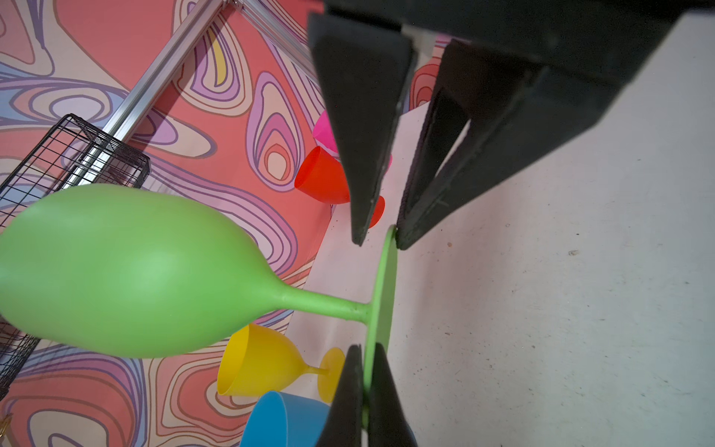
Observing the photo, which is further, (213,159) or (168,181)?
(213,159)

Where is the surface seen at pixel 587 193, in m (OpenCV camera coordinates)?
(0.231, -0.024, 0.254)

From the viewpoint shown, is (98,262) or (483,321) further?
(483,321)

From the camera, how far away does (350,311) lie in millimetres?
109

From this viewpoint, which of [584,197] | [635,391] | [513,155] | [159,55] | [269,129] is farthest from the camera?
[269,129]

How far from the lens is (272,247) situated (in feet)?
2.069

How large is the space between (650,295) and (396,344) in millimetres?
256

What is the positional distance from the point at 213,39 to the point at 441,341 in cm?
71.8

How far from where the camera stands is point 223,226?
0.392ft

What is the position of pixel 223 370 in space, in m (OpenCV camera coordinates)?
(-0.189, 0.195, 0.346)

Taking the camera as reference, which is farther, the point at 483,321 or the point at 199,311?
the point at 483,321

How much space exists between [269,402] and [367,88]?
28.0 centimetres

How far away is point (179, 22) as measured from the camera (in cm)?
52.4

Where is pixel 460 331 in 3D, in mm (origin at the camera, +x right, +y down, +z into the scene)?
(116, 121, 290)

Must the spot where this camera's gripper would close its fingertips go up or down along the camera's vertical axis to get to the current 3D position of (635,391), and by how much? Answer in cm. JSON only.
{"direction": "down", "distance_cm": 6.5}

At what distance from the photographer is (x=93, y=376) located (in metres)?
0.449

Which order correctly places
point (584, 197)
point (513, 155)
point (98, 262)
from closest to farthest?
point (513, 155) → point (98, 262) → point (584, 197)

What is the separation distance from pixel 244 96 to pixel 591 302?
70.2 centimetres

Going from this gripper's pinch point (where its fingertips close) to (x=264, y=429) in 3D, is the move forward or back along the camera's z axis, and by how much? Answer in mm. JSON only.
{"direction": "forward", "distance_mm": 146}

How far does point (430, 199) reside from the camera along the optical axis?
0.086m

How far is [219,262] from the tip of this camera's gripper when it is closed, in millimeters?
71

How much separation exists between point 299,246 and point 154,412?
0.417 meters

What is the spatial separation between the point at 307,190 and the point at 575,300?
1.233ft

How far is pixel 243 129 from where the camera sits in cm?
59.9

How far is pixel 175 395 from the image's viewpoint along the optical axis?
511 millimetres

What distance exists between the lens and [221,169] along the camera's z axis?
0.573 meters

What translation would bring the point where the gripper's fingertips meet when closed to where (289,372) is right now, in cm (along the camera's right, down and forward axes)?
(-9.7, 14.7, 25.1)
